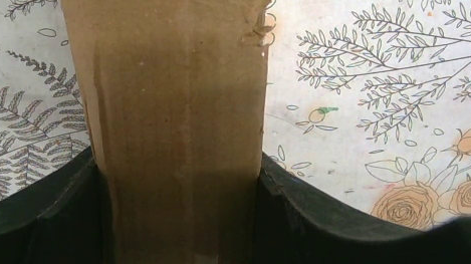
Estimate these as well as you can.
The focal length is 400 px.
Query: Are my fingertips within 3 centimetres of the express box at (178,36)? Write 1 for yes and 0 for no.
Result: 0
